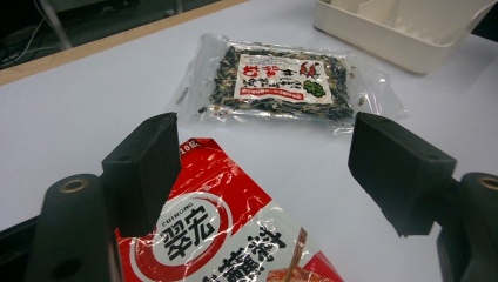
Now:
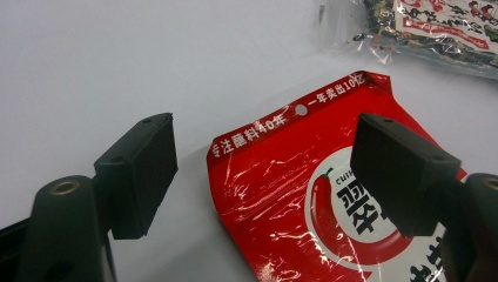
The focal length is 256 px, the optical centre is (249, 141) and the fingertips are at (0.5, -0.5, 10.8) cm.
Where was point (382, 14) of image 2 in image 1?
[225, 88]
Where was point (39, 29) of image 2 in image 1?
out of view
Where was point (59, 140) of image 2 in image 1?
out of view
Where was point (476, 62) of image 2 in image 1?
[290, 112]
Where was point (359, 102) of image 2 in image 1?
[193, 161]
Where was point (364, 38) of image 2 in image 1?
[206, 110]
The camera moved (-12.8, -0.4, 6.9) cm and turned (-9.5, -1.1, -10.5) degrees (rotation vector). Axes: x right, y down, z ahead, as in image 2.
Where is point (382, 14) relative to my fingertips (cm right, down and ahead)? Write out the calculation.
Match in image 1: (225, 88)
Lens distortion: small
With the camera's turn undone = (225, 88) rotated by (9.5, 1.1, 10.5) degrees = (243, 39)
Disparity in x = 243 - 382 = -139 px
Pixels from centre = 243 - 249 = -6 px
Depth = (focal length · move right - pixels from centre · move ahead) / disparity = (256 · (-12.8) - (-6) · 6.9) / (-139) = (-3276.8 - (-41.4)) / (-139) = -3235.4 / (-139) = 23.3 cm
Right of the camera ≈ 12.3 cm
Down from the camera ≈ -11.7 cm
Offset = (right, down, depth) - fingertips = (12.3, -11.7, 23.3) - (0.5, -0.5, 10.8) = (11.8, -11.2, 12.5) cm
Between the fingers? no
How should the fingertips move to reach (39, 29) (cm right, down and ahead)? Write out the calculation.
Match in image 1: out of view, so can't triangulate
Depth ≈ 18.1 cm
Right of the camera ≈ -15.0 cm
Down from the camera ≈ -8.0 cm
Offset = (right, down, depth) - fingertips = (-15.0, -8.0, 18.1) - (0.5, -0.5, 10.8) = (-15.5, -7.5, 7.3) cm
Between the fingers? no
